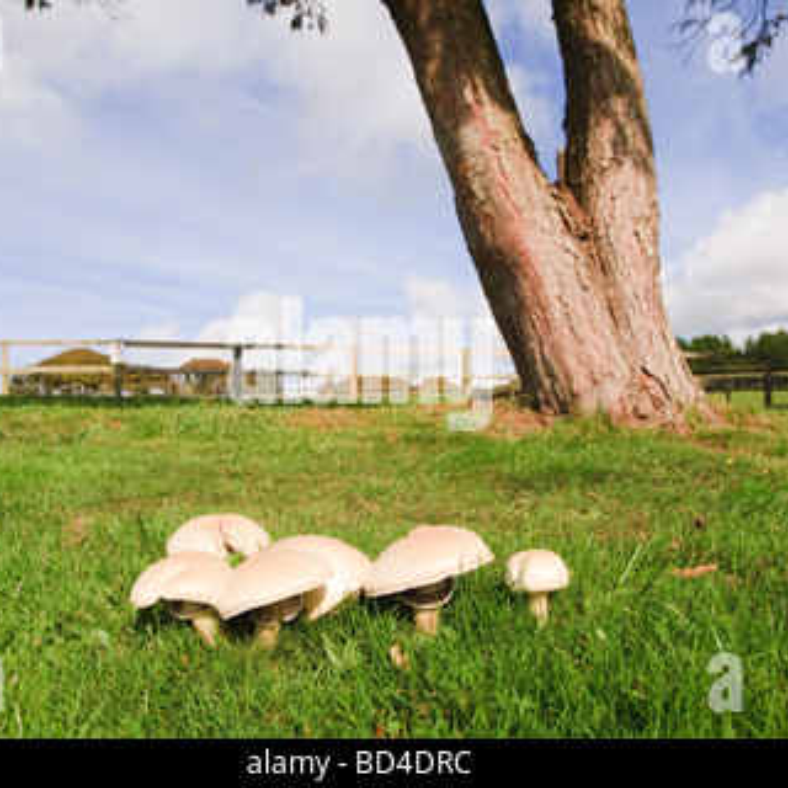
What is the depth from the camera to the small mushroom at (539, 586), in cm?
213.7
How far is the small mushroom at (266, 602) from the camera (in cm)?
185.3
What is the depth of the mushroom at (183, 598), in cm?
201.6
